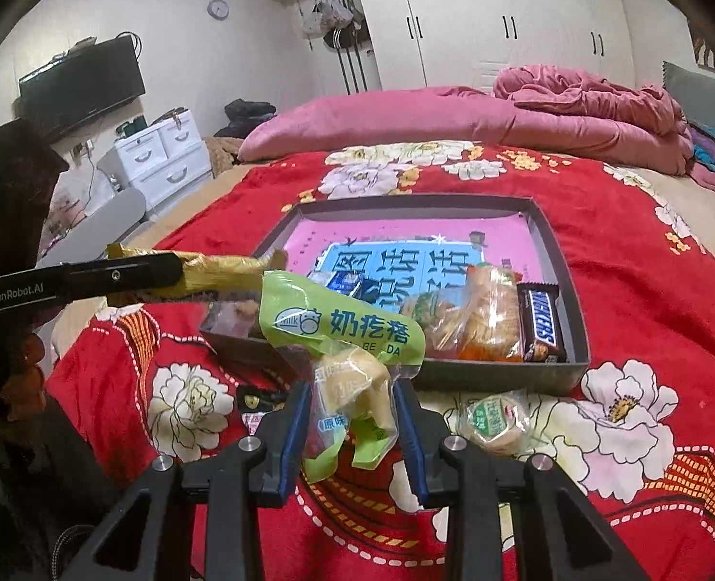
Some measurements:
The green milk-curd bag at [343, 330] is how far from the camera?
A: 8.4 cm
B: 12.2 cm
B
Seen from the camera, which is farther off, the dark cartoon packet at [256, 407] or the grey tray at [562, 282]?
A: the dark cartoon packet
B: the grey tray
B
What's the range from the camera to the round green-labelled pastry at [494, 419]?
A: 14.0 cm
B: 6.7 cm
A
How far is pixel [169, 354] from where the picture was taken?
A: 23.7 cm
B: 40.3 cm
A
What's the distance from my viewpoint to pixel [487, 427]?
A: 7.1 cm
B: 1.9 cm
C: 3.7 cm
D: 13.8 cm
D
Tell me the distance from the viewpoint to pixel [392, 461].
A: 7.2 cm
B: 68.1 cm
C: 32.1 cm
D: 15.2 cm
D
